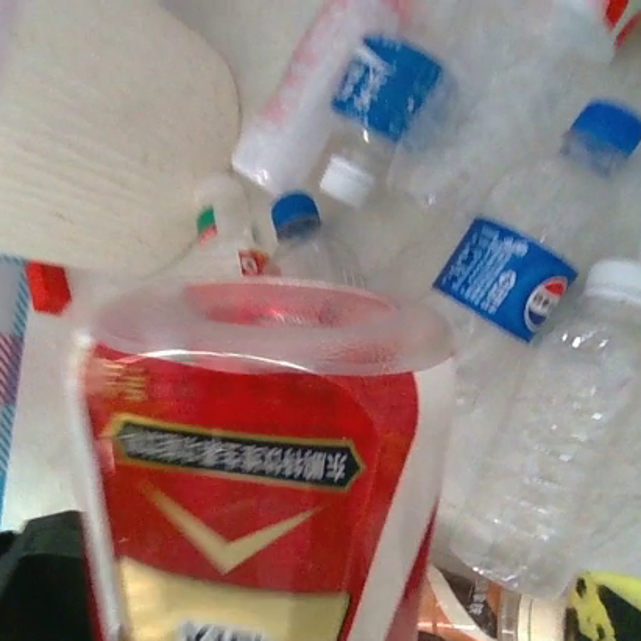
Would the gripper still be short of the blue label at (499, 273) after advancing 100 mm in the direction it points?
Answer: yes
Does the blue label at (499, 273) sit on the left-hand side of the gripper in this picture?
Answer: no
